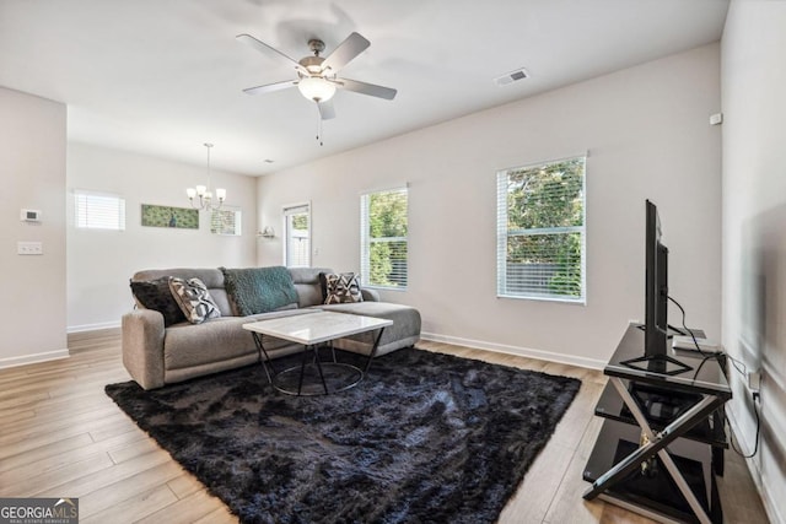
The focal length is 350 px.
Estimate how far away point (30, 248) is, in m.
3.501
